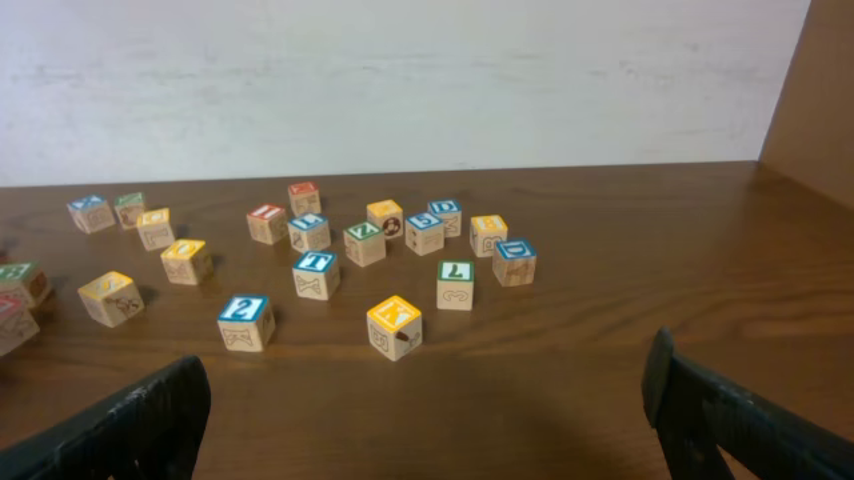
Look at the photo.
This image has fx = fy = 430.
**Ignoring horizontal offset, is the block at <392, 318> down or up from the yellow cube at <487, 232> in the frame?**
Down.

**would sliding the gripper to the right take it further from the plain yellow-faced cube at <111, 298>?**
Yes.

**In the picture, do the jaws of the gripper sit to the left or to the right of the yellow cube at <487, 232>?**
Left.

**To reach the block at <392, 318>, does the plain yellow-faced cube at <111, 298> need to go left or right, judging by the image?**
Right.

